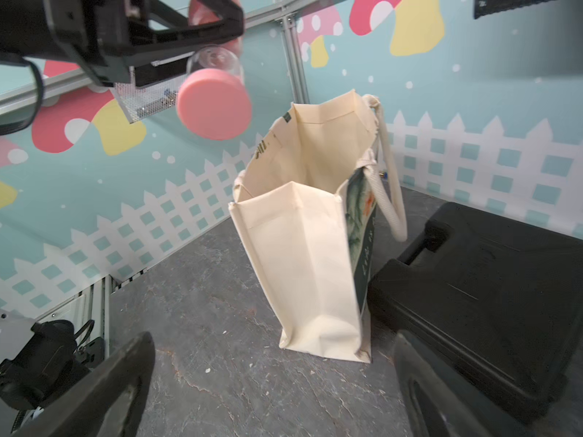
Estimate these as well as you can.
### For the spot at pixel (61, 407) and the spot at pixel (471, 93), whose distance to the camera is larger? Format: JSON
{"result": "spot at pixel (471, 93)"}

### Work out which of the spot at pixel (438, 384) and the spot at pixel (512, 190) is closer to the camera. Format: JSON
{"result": "spot at pixel (438, 384)"}

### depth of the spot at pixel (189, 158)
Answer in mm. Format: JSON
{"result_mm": 660}

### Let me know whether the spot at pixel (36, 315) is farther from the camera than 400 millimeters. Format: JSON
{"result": true}

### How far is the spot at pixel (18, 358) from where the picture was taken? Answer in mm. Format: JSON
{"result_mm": 308}

